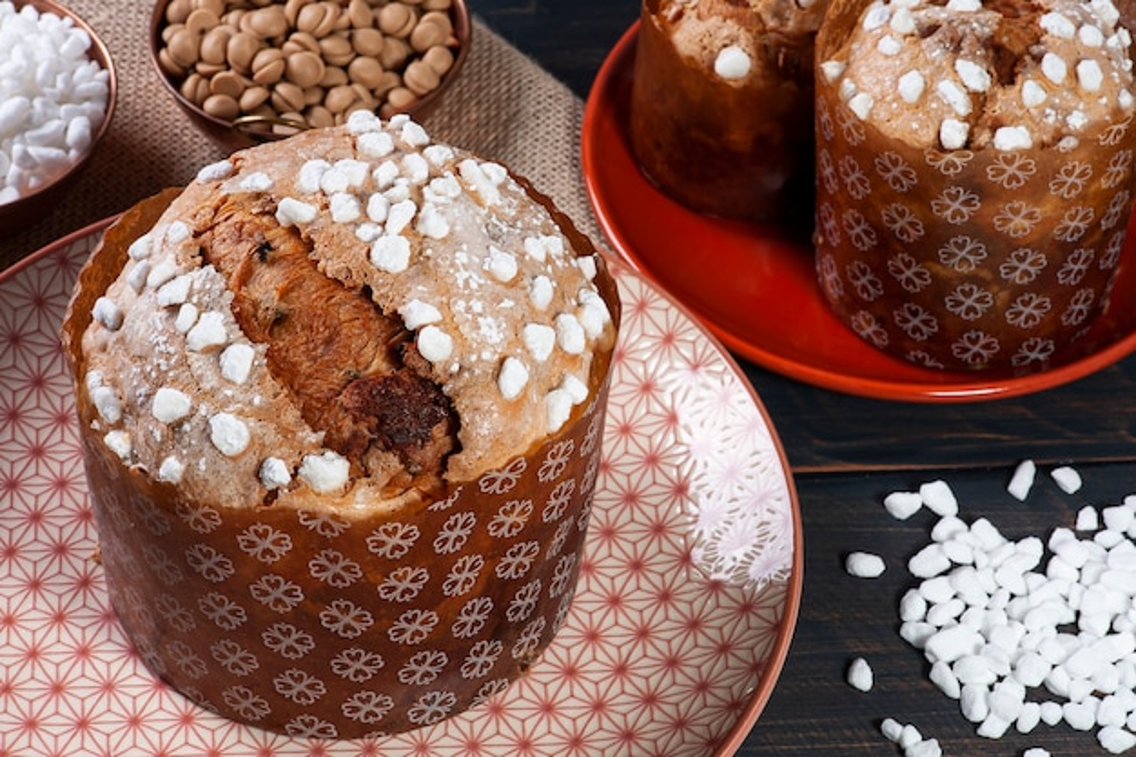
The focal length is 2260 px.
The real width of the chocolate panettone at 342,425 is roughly 112 millimeters.
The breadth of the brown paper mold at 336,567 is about 127 millimeters.
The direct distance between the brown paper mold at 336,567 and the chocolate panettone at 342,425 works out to 31 millimeters.
